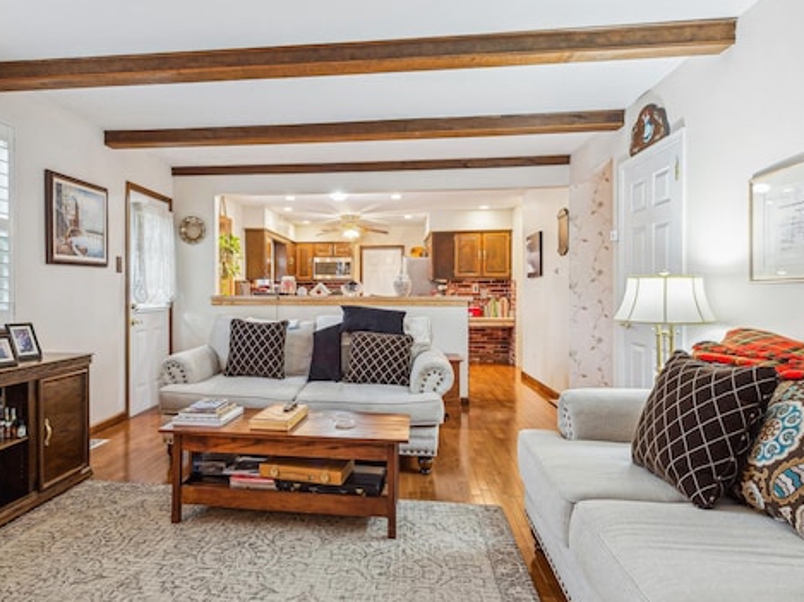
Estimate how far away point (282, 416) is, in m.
2.627
